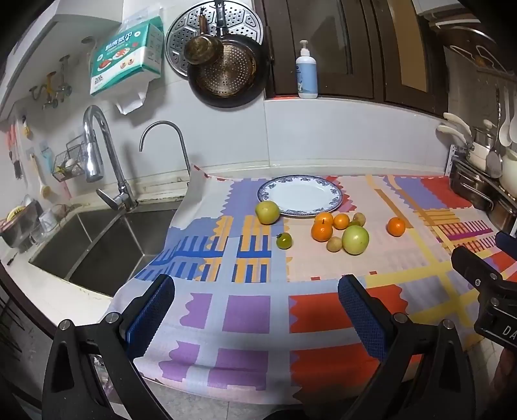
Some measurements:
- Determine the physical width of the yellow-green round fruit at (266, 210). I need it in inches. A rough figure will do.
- about 2 in
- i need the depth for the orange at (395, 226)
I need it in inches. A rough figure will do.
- about 13 in
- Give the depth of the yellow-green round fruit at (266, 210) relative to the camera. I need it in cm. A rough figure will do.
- about 39 cm
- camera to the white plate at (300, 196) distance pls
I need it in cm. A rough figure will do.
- about 50 cm
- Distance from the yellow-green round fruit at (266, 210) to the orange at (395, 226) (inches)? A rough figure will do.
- about 11 in
